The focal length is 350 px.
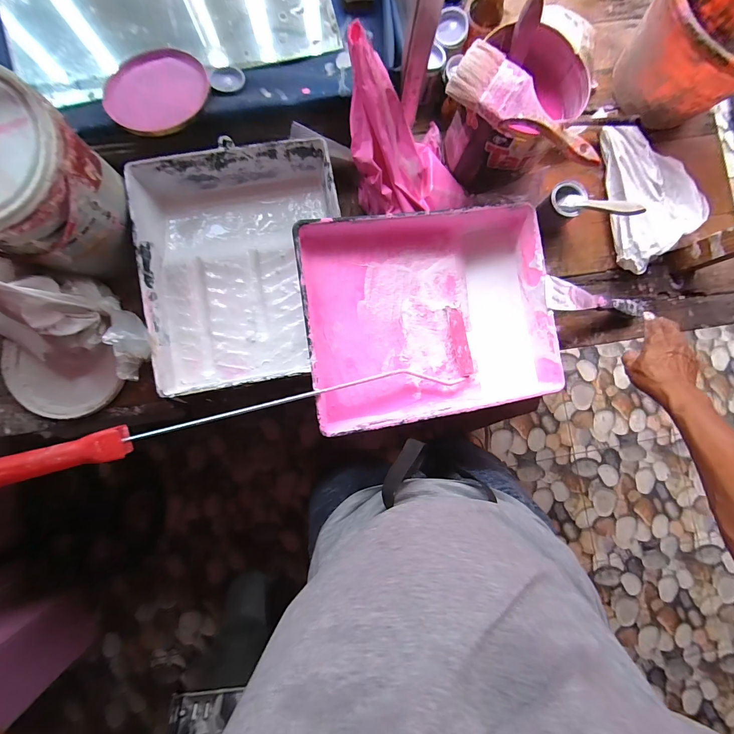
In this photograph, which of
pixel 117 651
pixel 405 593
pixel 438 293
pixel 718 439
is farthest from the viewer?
pixel 117 651

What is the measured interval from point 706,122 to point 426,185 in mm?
512

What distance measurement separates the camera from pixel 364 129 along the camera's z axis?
19.39 inches

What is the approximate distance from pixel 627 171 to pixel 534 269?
9.35 inches

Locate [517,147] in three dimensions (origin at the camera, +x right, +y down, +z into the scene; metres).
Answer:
(0.198, -0.288, 0.456)

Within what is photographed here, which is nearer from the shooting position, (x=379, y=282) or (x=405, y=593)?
(x=405, y=593)

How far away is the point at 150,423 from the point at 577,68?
0.792m

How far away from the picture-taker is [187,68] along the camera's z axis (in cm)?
51.7

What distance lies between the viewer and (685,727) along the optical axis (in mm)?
195

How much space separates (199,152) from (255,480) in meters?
1.076

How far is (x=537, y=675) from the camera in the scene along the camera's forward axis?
213 millimetres

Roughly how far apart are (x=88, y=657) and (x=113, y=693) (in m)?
0.197

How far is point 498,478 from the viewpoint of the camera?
0.546 metres

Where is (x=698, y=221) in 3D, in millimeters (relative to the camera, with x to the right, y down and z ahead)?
(524, -230, 550)

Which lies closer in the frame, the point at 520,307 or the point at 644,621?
the point at 520,307

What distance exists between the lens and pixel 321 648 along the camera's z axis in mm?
240

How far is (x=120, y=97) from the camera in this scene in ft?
1.678

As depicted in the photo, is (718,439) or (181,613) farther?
(181,613)

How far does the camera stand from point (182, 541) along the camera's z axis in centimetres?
129.3

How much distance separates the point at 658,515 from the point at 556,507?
0.396 meters

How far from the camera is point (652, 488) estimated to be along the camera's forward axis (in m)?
1.332

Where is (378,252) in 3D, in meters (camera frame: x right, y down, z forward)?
(0.016, -0.162, 0.493)

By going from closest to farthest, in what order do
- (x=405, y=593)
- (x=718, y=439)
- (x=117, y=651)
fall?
1. (x=405, y=593)
2. (x=718, y=439)
3. (x=117, y=651)
